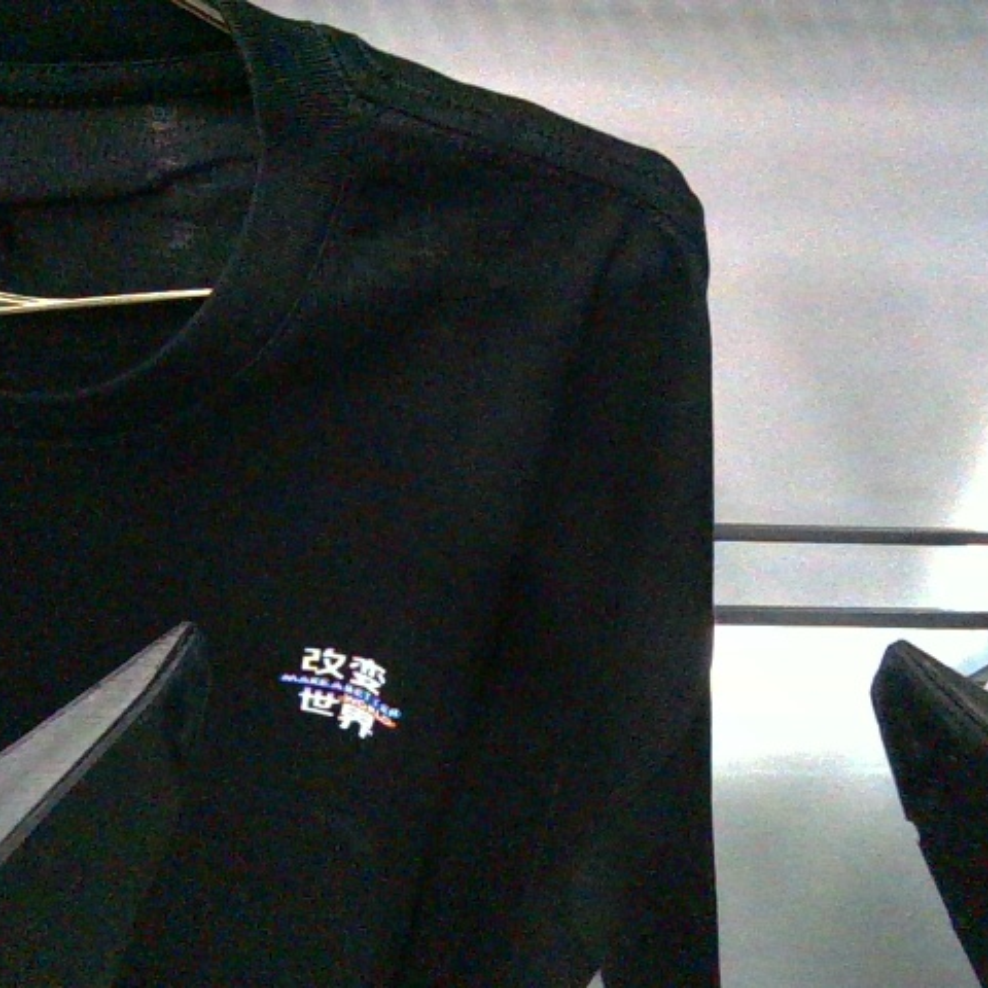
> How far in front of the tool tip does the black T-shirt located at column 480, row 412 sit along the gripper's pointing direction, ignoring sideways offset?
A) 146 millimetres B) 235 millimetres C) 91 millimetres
A
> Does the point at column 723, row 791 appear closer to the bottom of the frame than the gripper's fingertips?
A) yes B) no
A
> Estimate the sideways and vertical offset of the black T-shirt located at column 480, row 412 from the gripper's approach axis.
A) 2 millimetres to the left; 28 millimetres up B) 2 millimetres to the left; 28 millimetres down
B
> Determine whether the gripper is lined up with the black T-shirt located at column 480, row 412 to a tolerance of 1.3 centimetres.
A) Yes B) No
B
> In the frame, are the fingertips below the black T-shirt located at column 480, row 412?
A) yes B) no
A
